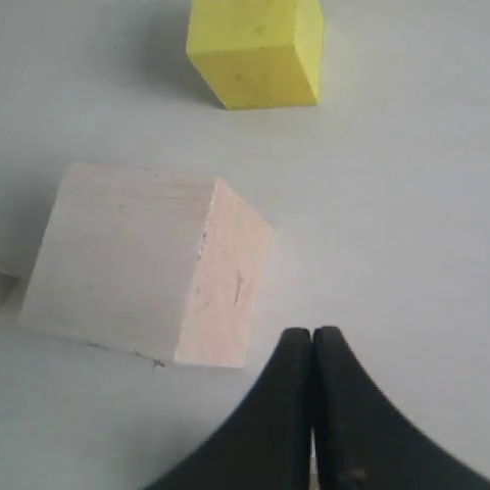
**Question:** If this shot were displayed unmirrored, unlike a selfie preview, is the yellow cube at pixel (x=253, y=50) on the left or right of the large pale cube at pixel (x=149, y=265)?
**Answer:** right

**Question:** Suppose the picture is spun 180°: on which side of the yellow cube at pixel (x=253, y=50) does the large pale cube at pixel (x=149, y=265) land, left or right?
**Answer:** right

